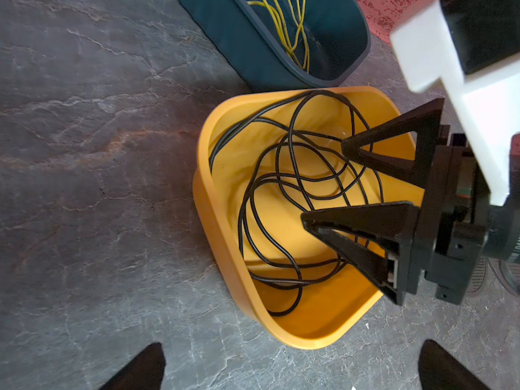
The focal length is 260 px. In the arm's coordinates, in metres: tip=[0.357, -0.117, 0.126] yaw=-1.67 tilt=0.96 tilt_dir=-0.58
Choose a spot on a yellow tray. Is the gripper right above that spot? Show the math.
Yellow tray: pixel (336, 302)
Where the gripper would land: (198, 334)
Offset right in the picture ≈ 0.086 m
Offset up in the picture ≈ 0.020 m
Picture right, in the arm's axes = (cos(yaw), sin(yaw)) = (cos(-1.67), sin(-1.67)) = (-0.099, -0.995)
Picture up, in the arm's axes = (-sin(yaw), cos(yaw)) = (0.995, -0.099)
Move = offset right × picture right + offset up × picture up = 0.086 × (-0.099, -0.995) + 0.020 × (0.995, -0.099) = (0.011, -0.088) m
Goal = tip + move = (0.357, -0.117) + (0.011, -0.088) = (0.368, -0.205) m
Length of the move = √(0.011² + (-0.088)²) = 0.089 m
Lined up (within 0.02 m)? 0.089 ≥ 0.02, so no
